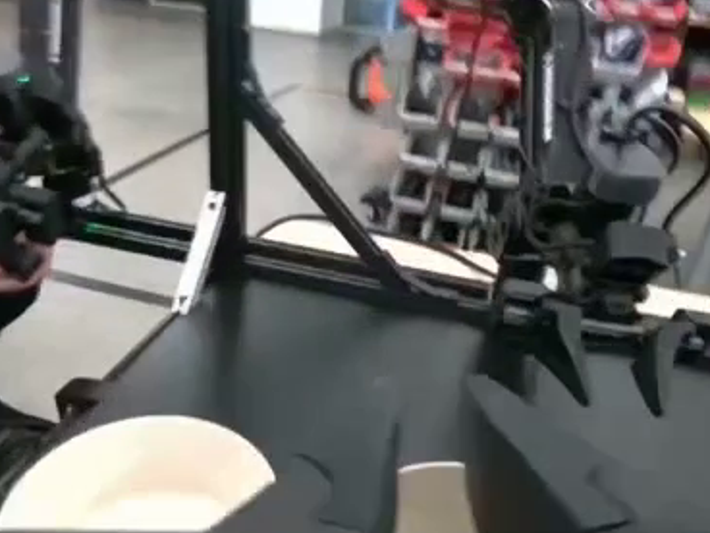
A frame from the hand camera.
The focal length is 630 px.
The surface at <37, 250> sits 0.544m from the camera.
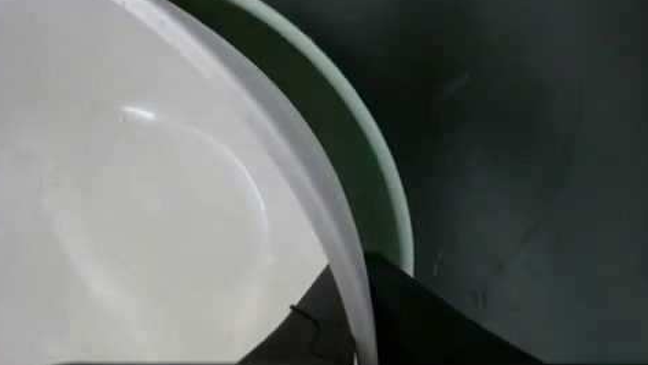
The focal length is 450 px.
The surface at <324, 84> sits 0.163m from the camera.
